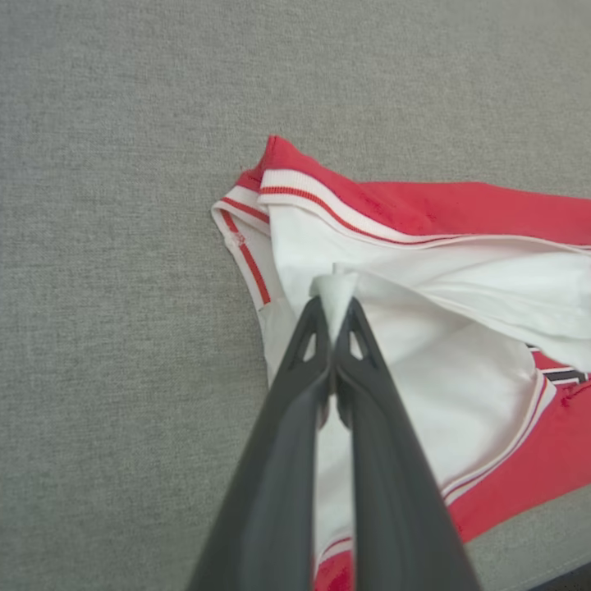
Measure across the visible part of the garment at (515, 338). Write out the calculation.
Actual size: about 18.8 cm
Edges: (500, 520), (528, 193)
Size in pixels = sqrt((528 - 500)^2 + (520 - 193)^2) = 328 px
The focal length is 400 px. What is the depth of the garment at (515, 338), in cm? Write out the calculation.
Distance from the camera = focal length * actual size / size in pixels = 400 * 18.8 / 328 = 22.9 cm
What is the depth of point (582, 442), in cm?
21.9
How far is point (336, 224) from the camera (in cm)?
17.2
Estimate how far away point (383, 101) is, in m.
0.24
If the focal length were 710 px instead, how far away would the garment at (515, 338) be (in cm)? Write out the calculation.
Distance from the camera = focal length * actual size / size in pixels = 710 * 18.8 / 328 = 40.7 cm
